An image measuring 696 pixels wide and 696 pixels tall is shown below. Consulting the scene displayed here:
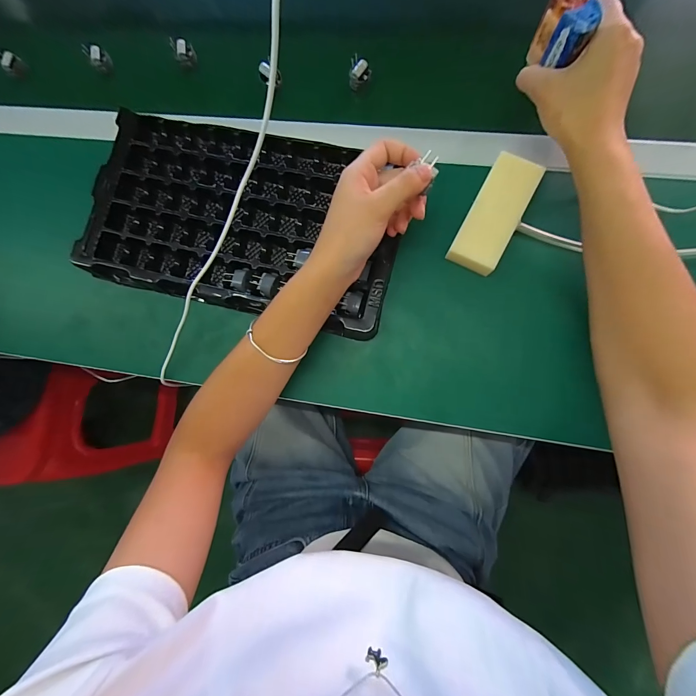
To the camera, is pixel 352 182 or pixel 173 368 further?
pixel 173 368

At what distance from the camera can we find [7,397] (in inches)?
22.64

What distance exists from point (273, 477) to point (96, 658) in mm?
304

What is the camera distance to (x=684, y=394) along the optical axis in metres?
0.240

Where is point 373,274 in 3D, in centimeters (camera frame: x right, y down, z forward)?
(2.6, -8.0, 34.5)

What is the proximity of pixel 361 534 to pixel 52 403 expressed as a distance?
69.9 cm

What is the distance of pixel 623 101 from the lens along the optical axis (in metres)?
0.305

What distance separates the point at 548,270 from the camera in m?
0.334

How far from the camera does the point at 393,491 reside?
0.475 m

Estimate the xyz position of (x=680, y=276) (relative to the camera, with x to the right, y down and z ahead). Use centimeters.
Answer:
(25.4, -5.5, 25.5)

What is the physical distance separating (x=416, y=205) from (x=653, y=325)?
210 millimetres

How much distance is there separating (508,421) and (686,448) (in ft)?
0.409

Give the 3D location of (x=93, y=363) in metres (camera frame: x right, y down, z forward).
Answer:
(-0.323, 0.019, 0.399)

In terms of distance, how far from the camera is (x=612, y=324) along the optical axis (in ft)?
0.932

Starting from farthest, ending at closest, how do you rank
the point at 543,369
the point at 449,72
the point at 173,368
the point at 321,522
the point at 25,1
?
1. the point at 25,1
2. the point at 449,72
3. the point at 321,522
4. the point at 173,368
5. the point at 543,369

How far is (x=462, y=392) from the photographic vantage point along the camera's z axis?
0.348 metres

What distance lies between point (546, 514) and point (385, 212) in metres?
0.914

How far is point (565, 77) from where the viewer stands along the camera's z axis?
0.966 ft

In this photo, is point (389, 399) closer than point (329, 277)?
No

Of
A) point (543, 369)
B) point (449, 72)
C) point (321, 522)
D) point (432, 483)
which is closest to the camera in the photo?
point (543, 369)

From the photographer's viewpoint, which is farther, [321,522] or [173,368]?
[321,522]

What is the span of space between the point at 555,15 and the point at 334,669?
556mm

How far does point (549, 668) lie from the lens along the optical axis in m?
0.198
